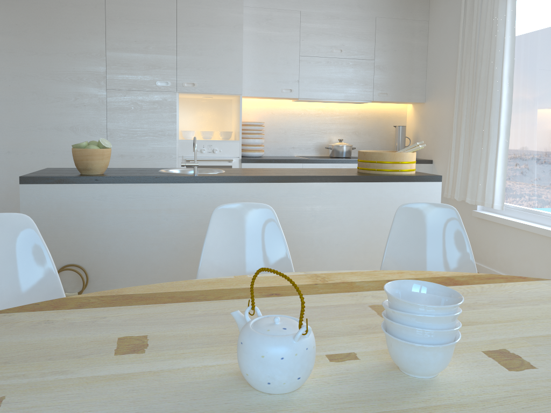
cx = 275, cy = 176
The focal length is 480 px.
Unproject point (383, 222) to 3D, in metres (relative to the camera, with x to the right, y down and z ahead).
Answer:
(0.66, 0.28, 2.90)

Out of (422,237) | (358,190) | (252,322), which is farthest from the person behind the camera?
(358,190)

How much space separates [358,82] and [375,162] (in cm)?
209

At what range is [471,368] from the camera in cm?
96

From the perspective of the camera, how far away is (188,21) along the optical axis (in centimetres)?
426

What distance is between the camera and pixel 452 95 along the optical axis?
4.59 metres

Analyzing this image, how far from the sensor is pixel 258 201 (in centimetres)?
271

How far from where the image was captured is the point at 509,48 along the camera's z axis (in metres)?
3.78

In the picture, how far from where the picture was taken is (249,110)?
505cm

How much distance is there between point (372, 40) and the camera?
488 cm

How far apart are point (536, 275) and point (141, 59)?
3.66 meters

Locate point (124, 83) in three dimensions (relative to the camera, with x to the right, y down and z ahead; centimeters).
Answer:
(-133, -82, 419)

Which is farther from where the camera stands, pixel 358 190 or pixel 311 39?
pixel 311 39

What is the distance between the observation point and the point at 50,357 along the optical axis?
97cm

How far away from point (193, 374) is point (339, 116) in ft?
15.0

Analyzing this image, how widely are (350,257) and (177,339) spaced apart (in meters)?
1.93

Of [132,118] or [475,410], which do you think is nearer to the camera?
[475,410]

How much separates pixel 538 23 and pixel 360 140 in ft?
7.08

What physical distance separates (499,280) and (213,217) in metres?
1.07

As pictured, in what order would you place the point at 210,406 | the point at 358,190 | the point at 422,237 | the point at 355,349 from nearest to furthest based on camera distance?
the point at 210,406 < the point at 355,349 < the point at 422,237 < the point at 358,190

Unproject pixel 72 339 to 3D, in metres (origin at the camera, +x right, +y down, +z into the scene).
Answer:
(-0.45, 0.36, 1.06)

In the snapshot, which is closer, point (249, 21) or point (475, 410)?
point (475, 410)

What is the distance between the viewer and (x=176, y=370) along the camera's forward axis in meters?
0.93
